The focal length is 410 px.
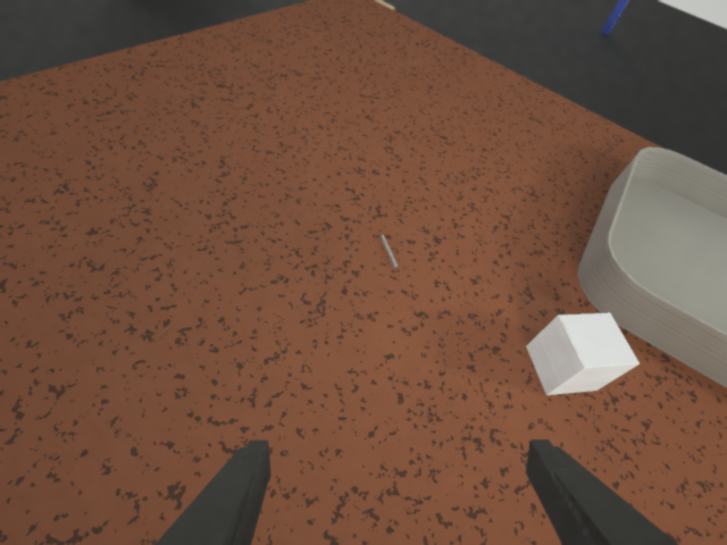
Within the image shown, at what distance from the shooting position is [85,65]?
426 millimetres

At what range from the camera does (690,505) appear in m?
0.258

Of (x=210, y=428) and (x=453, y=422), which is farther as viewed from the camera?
(x=453, y=422)

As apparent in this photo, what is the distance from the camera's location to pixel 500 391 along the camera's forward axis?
0.929 ft

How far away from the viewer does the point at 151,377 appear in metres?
0.248

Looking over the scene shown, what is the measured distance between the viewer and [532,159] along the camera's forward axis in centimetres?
46.6

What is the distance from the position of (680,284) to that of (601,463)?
0.210m

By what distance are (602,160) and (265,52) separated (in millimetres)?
426

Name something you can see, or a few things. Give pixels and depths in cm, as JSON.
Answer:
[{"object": "tray", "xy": [665, 258], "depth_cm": 39.6}, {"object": "block", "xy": [581, 353], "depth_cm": 25.8}]

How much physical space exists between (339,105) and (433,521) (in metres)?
0.407

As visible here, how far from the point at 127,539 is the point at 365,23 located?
65.3 cm

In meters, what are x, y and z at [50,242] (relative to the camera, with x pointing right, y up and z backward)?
(-0.221, 0.021, -0.292)

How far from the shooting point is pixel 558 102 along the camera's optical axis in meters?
0.562

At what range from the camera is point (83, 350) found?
251mm

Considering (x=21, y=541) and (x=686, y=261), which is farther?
(x=686, y=261)

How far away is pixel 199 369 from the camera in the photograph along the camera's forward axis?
0.840ft

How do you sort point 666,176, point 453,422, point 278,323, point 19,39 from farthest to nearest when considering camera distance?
1. point 19,39
2. point 666,176
3. point 278,323
4. point 453,422

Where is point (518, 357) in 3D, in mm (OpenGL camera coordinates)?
(113, -62, -303)
